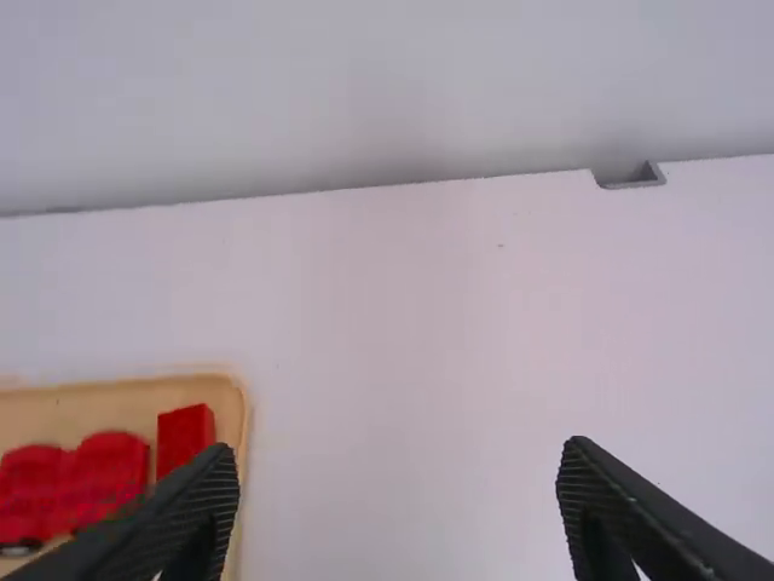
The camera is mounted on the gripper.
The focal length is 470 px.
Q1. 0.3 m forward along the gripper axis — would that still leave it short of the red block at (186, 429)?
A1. No

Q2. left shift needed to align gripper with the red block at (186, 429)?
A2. Yes

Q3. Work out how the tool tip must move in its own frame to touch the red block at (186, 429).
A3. Left 0.134 m / down 0.134 m / forward 0.159 m

